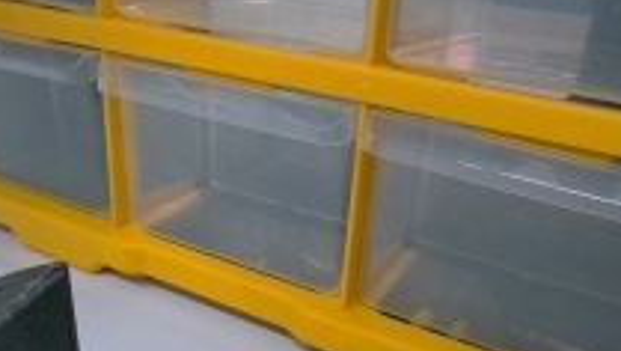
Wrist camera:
Camera-to-spot at pixel x=316, y=63 range in mm? Number only.
Answer:
227
Let me check the distance from the spot at pixel x=194, y=162 to the spot at pixel x=539, y=194. [mm] Number only.
Answer:
146
Along the viewing direction, how far away is the spot at pixel x=248, y=230 in mm? Number only.
Answer:
276
How far off is the spot at pixel x=539, y=194 from whoever took this picture in mm? Number only.
Answer:
194
Distance between the spot at pixel x=316, y=63 and the spot at pixel x=248, y=230 please
[mm] Number only.
Answer:
84
How far is the spot at pixel x=194, y=162 from where the picture was taken in mm? Number only.
Answer:
279
For this image, determine the depth of the spot at pixel x=66, y=63. [mm] Number only.
Answer:
280
What's the range from the camera to the spot at pixel x=262, y=153 in mm? Number only.
Answer:
259
